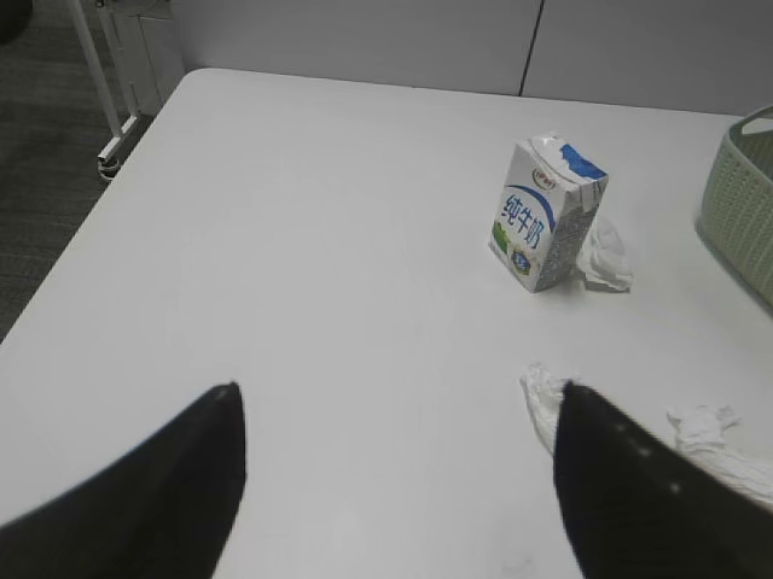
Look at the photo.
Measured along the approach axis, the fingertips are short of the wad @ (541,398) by 26 cm.
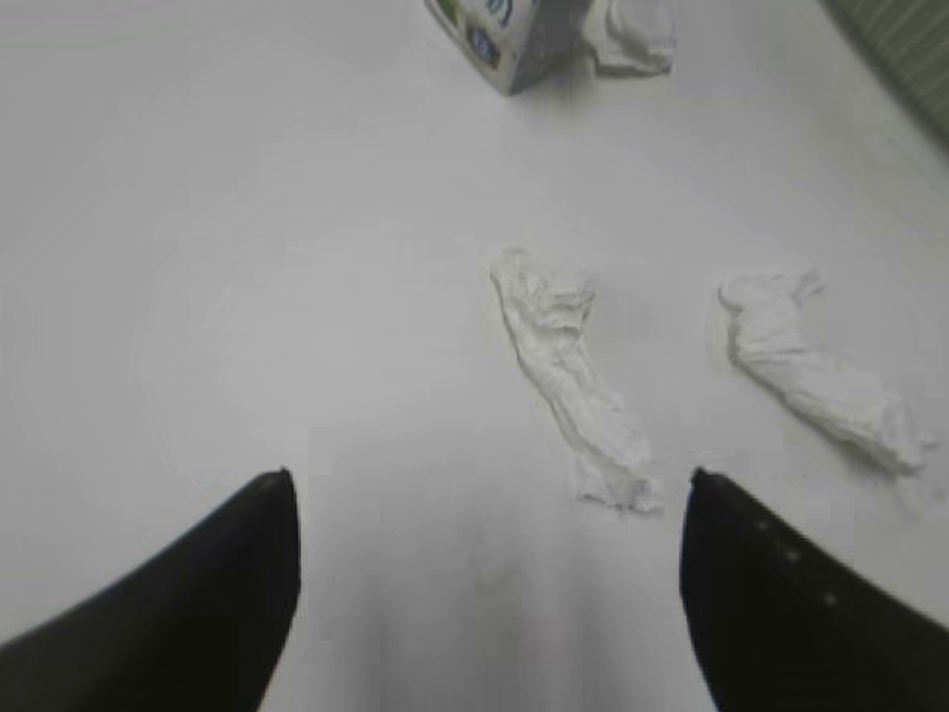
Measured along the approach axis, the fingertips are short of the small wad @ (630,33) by 26 cm.
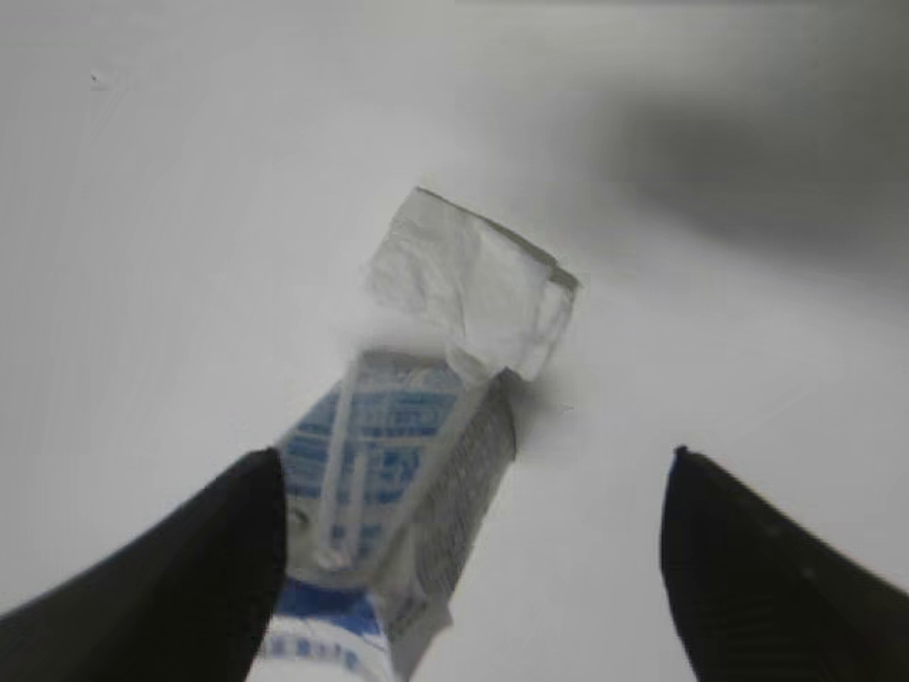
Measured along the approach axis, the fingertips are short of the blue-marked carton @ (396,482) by 7 cm.
